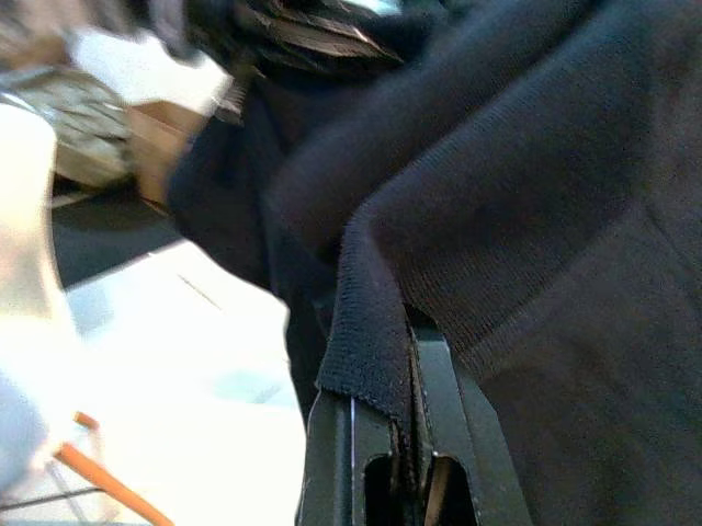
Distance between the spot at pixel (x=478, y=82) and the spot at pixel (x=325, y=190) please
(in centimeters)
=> Close to 4.4cm.
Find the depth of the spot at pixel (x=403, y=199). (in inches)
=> I'd say 3.9in.
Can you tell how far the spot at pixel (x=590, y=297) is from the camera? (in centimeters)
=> I'd say 10.7cm.
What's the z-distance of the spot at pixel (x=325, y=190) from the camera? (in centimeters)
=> The camera is 11.0cm from the spot at pixel (x=325, y=190).
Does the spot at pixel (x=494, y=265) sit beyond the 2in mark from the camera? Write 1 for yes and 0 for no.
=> 1
